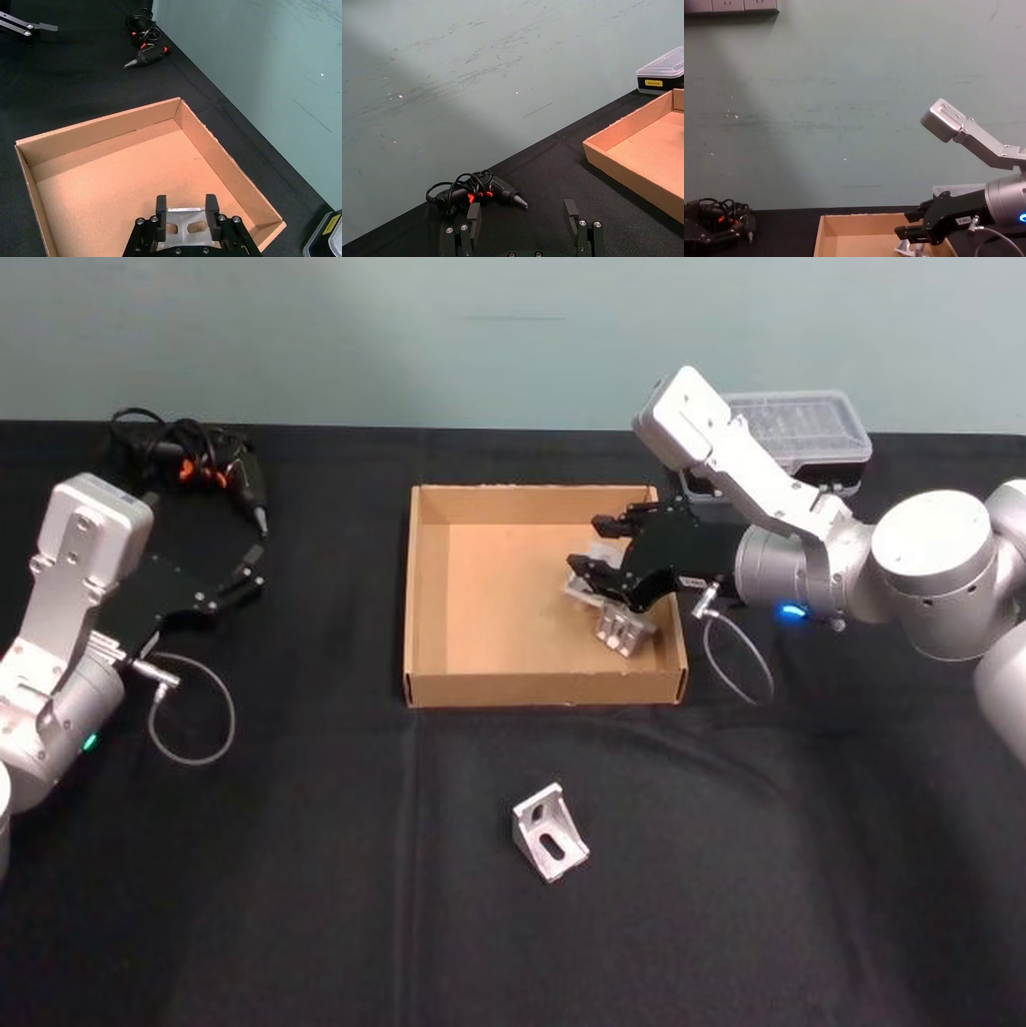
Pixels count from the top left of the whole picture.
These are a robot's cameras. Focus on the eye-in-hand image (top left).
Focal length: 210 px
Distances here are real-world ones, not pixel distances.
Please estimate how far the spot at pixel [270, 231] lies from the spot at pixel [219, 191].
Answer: 7.3 centimetres
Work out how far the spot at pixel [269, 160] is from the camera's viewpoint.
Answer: 32.5 centimetres
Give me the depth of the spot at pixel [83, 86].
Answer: 32.0 centimetres
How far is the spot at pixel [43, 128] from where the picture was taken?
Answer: 25.8 centimetres
